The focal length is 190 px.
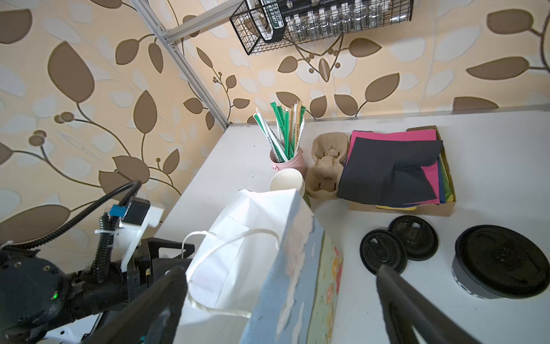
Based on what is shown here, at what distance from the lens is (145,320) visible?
6.8cm

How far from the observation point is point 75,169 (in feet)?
1.94

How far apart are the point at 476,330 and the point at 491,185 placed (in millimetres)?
271

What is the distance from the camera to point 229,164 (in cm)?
81.5

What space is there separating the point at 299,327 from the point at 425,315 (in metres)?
0.22

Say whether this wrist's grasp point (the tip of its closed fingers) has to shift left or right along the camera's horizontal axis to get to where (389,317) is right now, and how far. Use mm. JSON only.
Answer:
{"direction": "right", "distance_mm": 48}

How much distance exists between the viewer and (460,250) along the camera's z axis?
28.9cm

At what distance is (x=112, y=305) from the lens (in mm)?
262

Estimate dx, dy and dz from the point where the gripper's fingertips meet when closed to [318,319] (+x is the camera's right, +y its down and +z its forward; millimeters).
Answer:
(55, 162, 192)

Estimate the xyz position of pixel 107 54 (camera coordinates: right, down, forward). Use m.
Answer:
(-0.577, -0.346, 0.635)

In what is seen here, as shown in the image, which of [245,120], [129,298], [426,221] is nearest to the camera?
[129,298]

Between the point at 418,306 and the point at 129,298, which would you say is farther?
the point at 129,298

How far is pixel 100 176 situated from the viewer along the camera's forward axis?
64.1 centimetres

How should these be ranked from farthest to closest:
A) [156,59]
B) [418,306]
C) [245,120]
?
1. [245,120]
2. [156,59]
3. [418,306]

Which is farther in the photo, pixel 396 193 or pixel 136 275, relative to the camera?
pixel 396 193

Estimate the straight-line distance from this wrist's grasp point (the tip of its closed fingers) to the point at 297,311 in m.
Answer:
0.17

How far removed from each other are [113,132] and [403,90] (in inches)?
37.91

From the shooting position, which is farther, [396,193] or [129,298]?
[396,193]

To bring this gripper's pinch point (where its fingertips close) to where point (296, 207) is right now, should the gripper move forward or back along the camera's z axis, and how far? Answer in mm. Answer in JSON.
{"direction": "forward", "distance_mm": 163}

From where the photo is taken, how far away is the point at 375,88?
0.62m

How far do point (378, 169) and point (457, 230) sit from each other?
18.5 cm

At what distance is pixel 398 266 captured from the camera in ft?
1.22

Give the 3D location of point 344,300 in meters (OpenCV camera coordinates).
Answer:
(0.127, 0.256, 0.394)

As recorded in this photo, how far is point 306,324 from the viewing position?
248 mm

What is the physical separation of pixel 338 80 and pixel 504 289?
0.58 metres

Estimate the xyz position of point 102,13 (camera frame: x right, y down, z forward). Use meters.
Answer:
(-0.578, -0.461, 0.618)

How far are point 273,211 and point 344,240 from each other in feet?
0.87
